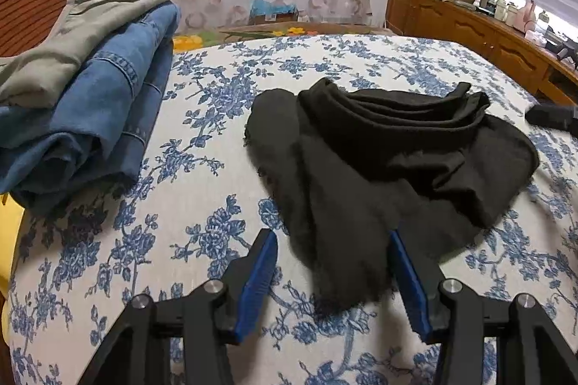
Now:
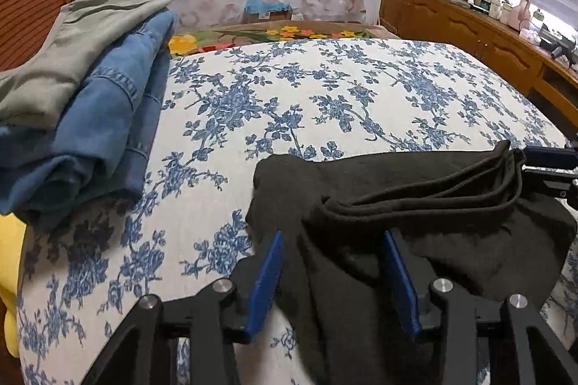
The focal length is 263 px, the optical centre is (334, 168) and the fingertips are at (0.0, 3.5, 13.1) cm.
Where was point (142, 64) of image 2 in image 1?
[143, 51]
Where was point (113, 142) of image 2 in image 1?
[111, 123]
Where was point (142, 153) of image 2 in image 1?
[140, 139]
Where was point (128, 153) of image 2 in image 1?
[126, 137]
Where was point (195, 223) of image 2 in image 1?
[188, 206]
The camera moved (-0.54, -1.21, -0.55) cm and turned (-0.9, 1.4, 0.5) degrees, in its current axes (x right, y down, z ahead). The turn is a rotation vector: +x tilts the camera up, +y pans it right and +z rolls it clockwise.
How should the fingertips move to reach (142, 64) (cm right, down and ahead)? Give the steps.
In image 1: (143, 51)
Lens distortion: too large to triangulate
Depth by eye ~ 14.6 cm
Right of the camera ~ -14.4 cm
Down from the camera ~ -7.8 cm
From the fingertips = (right, down, depth) - fingertips = (-14.4, -7.8, 14.6) - (0.0, 3.5, 13.1) = (-14.4, -11.3, 1.5) cm
Would closing now pinch that exact spot? no
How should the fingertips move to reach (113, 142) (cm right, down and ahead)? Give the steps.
In image 1: (111, 123)
Lens distortion: too large to triangulate
Depth by eye ~ 11.3 cm
Right of the camera ~ -13.0 cm
Down from the camera ~ -1.5 cm
From the fingertips = (right, down, depth) - fingertips = (-13.0, -1.5, 11.3) - (0.0, 3.5, 13.1) = (-13.0, -5.0, -1.8) cm
Would closing now pinch that exact spot? no
